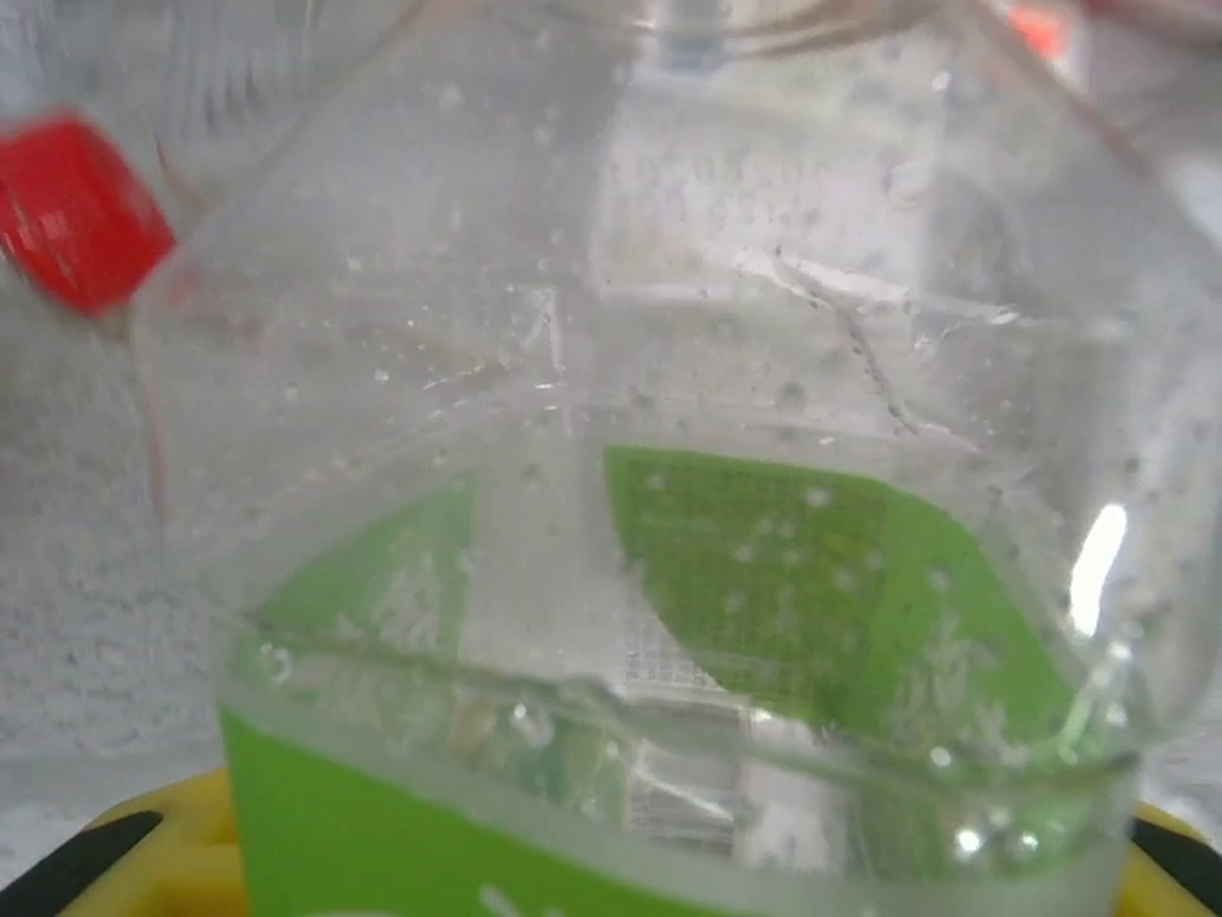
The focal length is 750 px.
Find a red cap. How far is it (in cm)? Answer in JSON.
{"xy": [69, 211], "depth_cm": 12.5}
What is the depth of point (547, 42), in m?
0.169
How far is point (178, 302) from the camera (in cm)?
15.9
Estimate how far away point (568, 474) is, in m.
0.162
